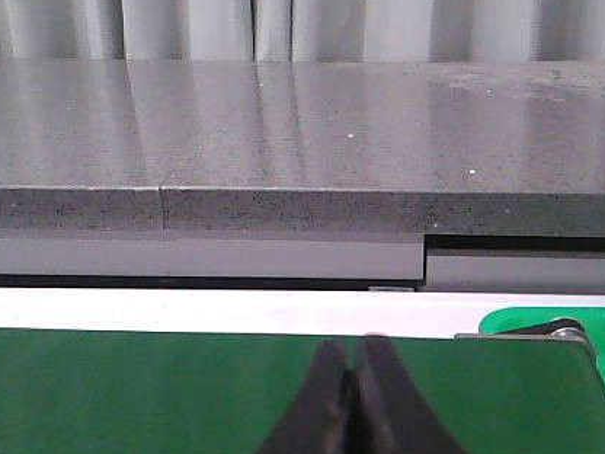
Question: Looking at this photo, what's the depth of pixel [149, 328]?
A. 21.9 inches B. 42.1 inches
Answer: A

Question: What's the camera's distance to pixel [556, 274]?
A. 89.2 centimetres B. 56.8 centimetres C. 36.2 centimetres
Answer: B

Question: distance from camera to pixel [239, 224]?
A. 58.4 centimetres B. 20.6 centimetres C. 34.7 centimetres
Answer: A

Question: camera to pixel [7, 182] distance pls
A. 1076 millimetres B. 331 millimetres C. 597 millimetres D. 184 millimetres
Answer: C

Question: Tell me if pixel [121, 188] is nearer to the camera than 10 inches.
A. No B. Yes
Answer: A

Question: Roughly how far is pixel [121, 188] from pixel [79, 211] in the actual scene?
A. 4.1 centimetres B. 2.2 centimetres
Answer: A

